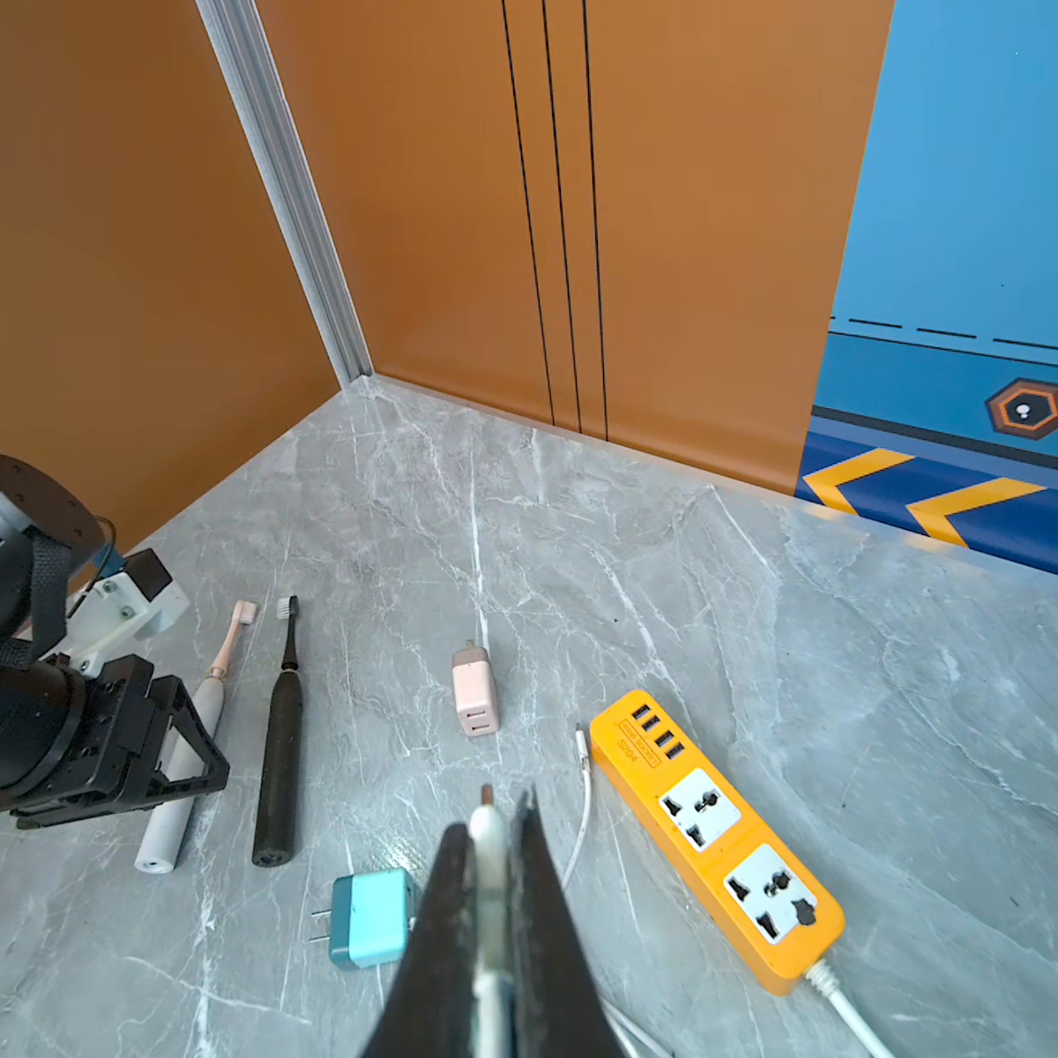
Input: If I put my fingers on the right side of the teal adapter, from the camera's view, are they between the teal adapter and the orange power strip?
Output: Yes.
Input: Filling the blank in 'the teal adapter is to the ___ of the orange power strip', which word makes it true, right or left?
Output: Left.
